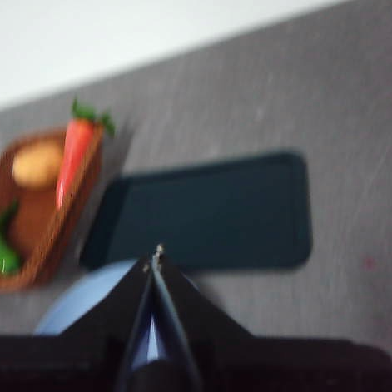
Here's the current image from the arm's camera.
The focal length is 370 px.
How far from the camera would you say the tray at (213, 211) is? 43.1 cm
